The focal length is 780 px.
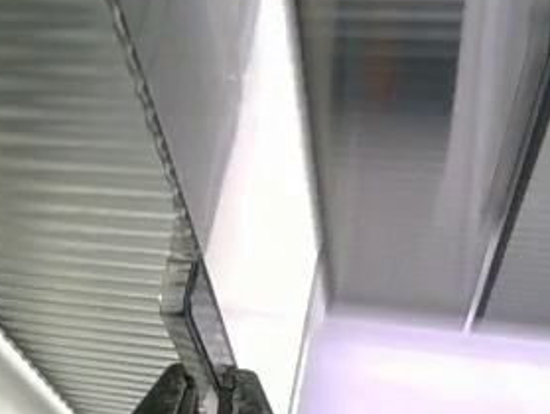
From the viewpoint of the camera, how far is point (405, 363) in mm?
748

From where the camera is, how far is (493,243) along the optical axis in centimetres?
22.2

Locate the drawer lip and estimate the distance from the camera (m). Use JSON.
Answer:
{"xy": [190, 300], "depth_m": 0.122}

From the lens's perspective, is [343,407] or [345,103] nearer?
[345,103]

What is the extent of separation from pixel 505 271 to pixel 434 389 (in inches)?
20.86

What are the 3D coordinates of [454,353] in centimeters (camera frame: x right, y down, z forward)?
(17.3, 14.3, 74.6)

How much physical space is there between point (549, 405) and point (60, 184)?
0.694 m

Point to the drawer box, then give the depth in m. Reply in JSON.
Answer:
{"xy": [452, 75], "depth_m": 0.165}

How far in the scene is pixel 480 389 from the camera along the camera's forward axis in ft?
2.397

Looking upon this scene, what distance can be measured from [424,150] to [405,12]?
0.150 feet

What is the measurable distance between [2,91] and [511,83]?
10.5 cm

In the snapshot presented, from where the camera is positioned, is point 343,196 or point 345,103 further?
point 343,196

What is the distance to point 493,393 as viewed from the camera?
728 millimetres

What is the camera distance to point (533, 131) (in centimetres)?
17.6

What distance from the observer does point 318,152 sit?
0.199 meters

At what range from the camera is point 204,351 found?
5.10 inches

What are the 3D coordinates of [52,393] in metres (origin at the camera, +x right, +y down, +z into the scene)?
(-0.055, 0.046, 0.184)

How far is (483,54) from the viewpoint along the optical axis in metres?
0.158
